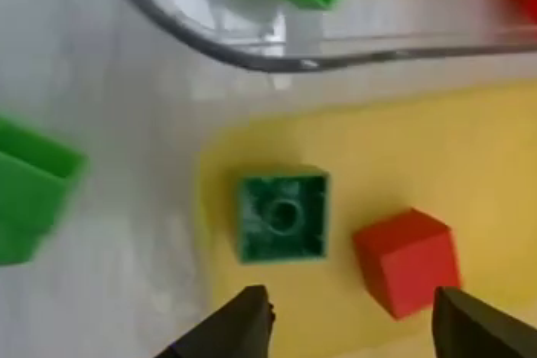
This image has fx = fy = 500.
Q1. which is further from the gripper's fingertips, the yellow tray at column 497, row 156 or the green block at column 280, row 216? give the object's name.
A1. The yellow tray

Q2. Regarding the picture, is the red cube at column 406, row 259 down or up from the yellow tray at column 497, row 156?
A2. Down

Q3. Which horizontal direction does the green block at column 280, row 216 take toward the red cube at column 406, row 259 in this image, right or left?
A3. Right

